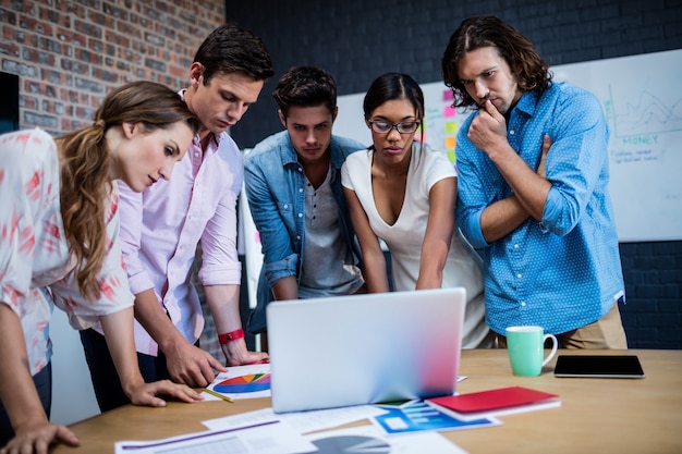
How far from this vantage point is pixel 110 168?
1.37 meters

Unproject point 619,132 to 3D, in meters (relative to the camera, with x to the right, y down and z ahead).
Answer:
(1.70, -0.58, 3.82)

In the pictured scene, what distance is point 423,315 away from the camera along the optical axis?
1.10m

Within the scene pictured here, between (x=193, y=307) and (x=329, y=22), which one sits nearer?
(x=193, y=307)

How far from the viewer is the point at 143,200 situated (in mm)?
1773

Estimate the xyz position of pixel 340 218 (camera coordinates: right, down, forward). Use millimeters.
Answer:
(-2, -32, 2309)

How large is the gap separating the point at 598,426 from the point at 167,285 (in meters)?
1.25

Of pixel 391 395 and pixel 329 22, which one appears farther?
pixel 329 22

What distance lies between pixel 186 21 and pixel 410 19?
162 cm

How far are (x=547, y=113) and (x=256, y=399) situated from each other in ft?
3.81

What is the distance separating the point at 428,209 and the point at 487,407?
3.24 ft

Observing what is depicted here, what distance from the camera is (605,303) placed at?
5.69ft

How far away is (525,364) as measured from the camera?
1338 millimetres

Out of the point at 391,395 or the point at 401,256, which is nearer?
the point at 391,395

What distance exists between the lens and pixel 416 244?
203 centimetres

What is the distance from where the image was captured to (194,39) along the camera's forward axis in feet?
15.2

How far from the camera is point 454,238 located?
81.0 inches

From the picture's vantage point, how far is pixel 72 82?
3557 mm

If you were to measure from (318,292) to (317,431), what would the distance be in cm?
128

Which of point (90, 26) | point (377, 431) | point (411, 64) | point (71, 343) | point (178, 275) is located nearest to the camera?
point (377, 431)

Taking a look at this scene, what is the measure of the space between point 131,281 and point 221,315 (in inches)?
13.4

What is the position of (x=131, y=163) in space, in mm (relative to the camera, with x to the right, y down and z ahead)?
(-458, -138, 1363)

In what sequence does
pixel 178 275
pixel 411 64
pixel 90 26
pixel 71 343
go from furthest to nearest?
pixel 411 64
pixel 90 26
pixel 71 343
pixel 178 275
